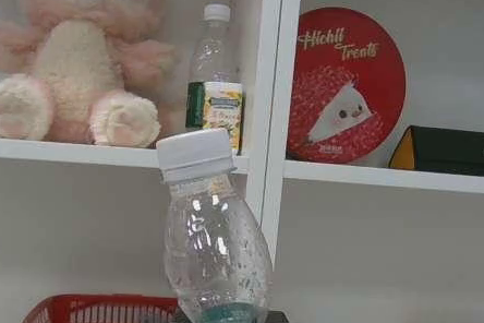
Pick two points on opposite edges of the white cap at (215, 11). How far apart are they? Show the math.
Real size ≈ 3.2 cm
Endpoints: (204, 11), (230, 13)
Size in pixels = √((230 − 204)² + (13 − 11)²) = 26 px
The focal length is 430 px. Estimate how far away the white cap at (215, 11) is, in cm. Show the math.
Distance = focal length × real size ÷ size in pixels = 430 × 3.2 ÷ 26 = 52.9 cm
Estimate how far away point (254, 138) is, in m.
0.43
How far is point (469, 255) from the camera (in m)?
0.74
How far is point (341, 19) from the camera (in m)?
0.59
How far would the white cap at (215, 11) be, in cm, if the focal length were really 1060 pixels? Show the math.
Distance = focal length × real size ÷ size in pixels = 1060 × 3.2 ÷ 26 = 130.5 cm
